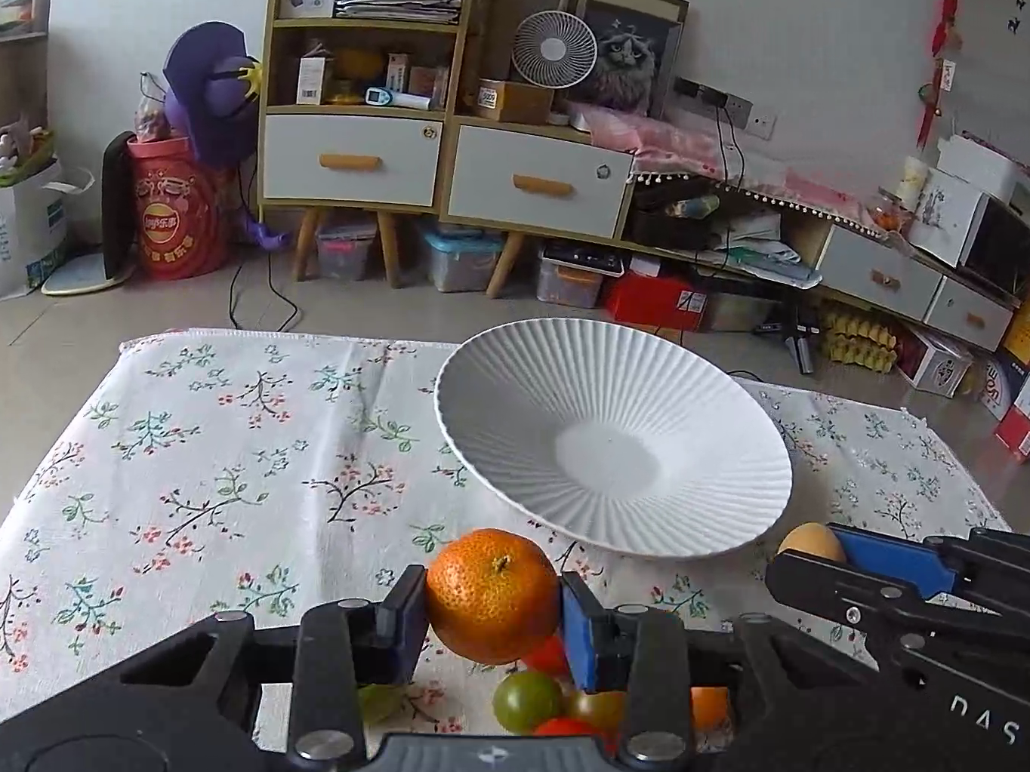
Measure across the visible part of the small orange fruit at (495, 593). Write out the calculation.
Actual span ≈ 3.3 cm
Edge pixels: (434, 627), (551, 564)
Span in the image = √((551 − 434)² + (627 − 564)²) = 133 px
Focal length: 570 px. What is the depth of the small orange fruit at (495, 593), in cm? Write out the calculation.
Distance from the camera = focal length × actual span ÷ span in the image = 570 × 3.3 ÷ 133 = 14.1 cm
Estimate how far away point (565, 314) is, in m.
1.21
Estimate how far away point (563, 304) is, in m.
1.23
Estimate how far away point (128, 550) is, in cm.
22.8
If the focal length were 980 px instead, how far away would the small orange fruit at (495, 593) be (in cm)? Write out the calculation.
Distance from the camera = focal length × actual span ÷ span in the image = 980 × 3.3 ÷ 133 = 24.3 cm
